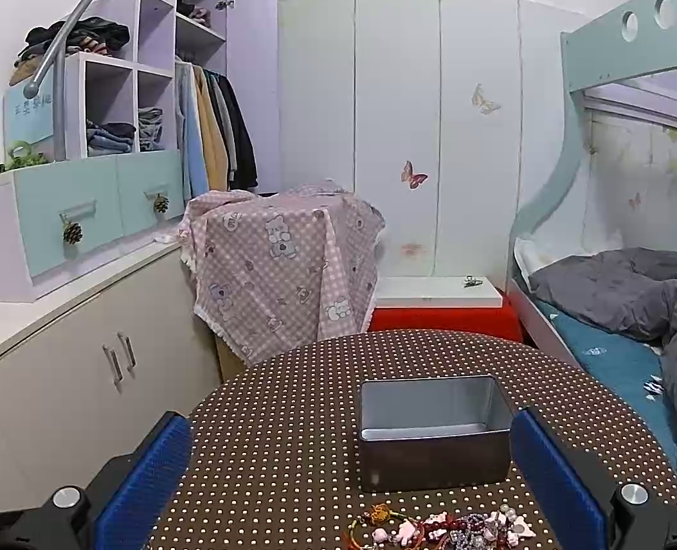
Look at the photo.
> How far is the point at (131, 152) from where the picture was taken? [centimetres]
around 104.1 centimetres
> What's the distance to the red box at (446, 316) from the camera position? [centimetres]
around 160.8 centimetres
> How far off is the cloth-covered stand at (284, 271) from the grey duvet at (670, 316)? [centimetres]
around 124.6 centimetres
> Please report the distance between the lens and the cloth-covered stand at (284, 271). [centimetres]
around 121.1 centimetres
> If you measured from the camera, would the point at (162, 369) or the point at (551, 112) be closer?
the point at (162, 369)
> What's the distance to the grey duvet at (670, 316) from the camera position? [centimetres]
around 92.1 centimetres
